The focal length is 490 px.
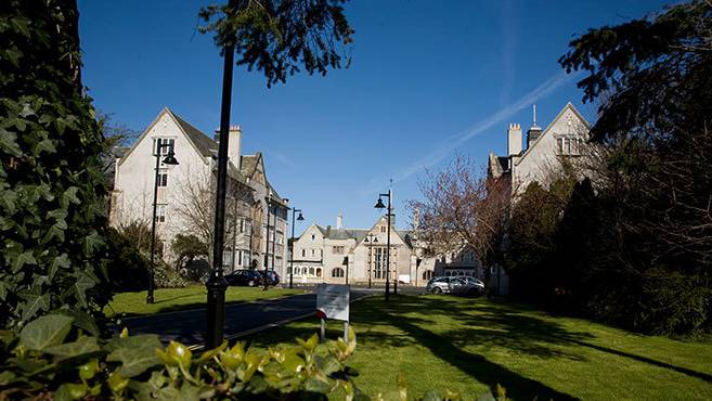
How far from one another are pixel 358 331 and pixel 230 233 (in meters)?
32.3

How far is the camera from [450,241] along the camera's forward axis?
124 feet

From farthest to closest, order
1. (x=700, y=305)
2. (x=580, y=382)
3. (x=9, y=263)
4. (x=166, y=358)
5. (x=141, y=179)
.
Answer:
1. (x=141, y=179)
2. (x=700, y=305)
3. (x=580, y=382)
4. (x=9, y=263)
5. (x=166, y=358)

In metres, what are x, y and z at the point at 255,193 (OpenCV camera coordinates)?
(-11.60, -0.81, 56.88)

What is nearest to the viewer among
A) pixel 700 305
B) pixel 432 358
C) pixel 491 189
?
pixel 432 358

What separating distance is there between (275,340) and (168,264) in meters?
31.9

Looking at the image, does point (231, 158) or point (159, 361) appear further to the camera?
point (231, 158)

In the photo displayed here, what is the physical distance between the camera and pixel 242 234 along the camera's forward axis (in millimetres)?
51469

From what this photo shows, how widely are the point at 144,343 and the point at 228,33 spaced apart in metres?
5.47

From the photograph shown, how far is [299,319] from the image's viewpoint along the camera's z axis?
55.1 feet

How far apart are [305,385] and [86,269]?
6.82ft

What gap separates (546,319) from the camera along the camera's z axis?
2016 centimetres

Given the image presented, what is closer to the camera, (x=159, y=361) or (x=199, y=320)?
(x=159, y=361)

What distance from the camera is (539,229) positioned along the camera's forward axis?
94.7 feet

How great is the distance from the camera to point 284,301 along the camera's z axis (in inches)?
1024

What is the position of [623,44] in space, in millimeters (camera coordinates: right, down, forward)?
(5131, -2981, 9469)

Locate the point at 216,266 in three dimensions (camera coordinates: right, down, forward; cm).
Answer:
(-171, 80, 605)

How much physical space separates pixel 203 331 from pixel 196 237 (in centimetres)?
3022

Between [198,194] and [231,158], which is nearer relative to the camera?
[198,194]

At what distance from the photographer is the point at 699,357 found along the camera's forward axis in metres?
11.9

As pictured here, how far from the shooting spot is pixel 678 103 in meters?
10.7

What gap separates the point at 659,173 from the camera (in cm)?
1452

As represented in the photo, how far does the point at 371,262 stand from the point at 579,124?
45825 millimetres
